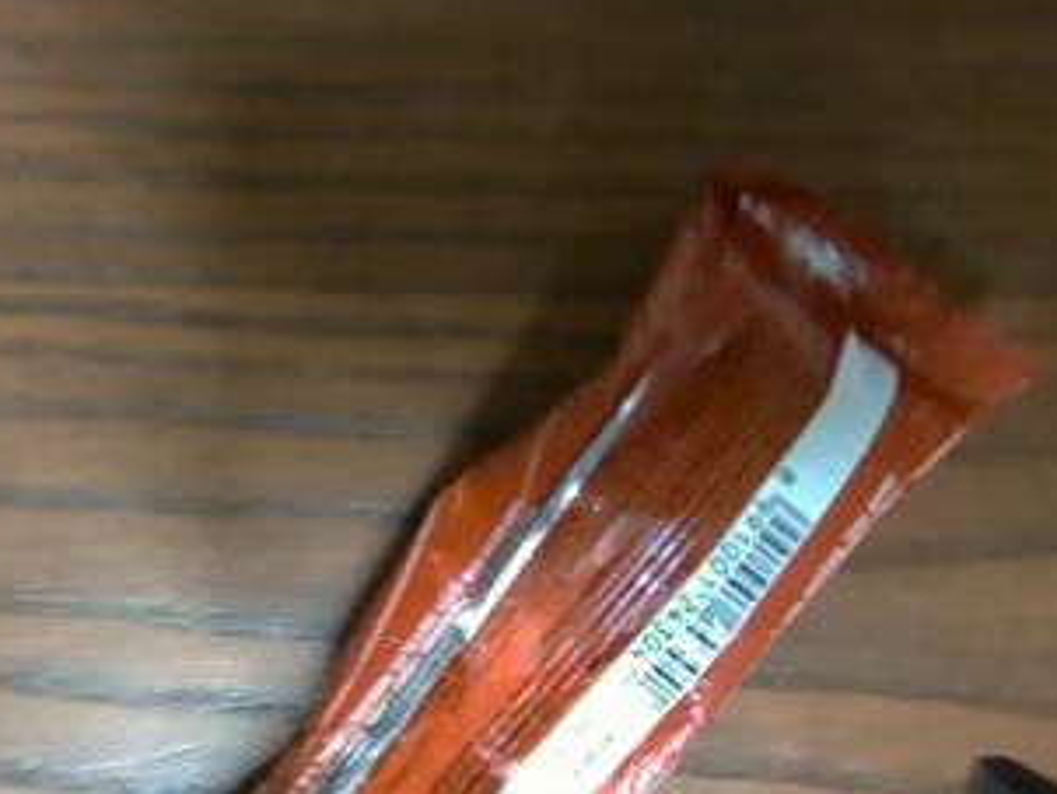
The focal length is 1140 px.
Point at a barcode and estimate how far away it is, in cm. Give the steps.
Pixel: (722, 596)
Opposite edges: (644, 690), (793, 509)
Size in the image = sqrt((793 - 644)^2 + (690 - 509)^2) = 234 px
Physical size ≈ 3.0 cm
Depth = focal length * physical size / size in the image = 1140 * 3.0 / 234 = 14.6 cm
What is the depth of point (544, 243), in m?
0.161
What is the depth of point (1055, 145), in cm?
16.3
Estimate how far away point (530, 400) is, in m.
0.162
